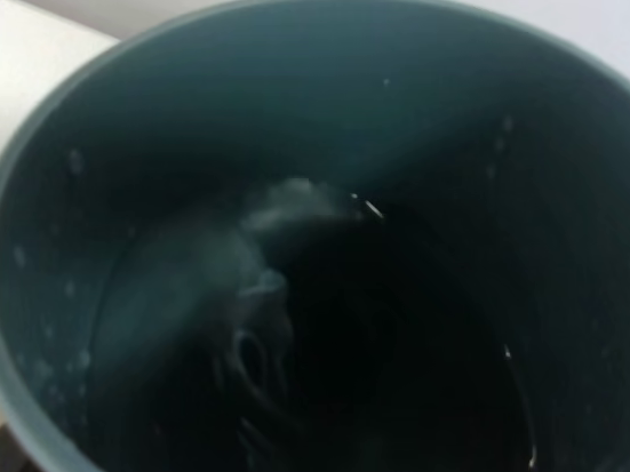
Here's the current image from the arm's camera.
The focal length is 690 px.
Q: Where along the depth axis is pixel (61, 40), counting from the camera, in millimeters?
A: Approximately 362 mm.
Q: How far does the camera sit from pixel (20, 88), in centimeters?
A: The depth is 33.8 cm.
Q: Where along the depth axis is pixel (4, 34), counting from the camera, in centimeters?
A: Depth: 35.2 cm.
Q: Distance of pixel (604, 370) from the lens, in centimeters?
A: Around 10.7 cm.
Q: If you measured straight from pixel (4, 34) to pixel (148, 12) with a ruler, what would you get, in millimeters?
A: Around 96 mm, point to point.
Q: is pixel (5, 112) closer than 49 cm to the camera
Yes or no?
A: yes
